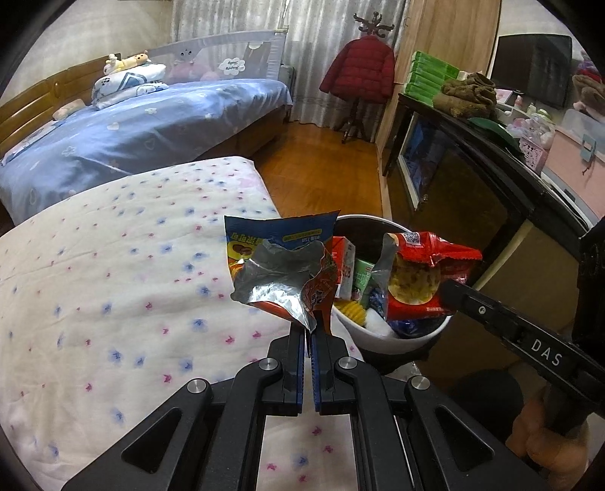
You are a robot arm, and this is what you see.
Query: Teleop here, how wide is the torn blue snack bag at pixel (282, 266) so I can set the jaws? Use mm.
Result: about 55 mm
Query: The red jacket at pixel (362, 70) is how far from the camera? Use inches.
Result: about 58.6 in
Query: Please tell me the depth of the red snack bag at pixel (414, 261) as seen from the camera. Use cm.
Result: about 15.0 cm
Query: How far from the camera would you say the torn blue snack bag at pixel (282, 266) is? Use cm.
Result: about 11.3 cm
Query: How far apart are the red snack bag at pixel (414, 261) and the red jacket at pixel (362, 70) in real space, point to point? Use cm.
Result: about 215.1 cm
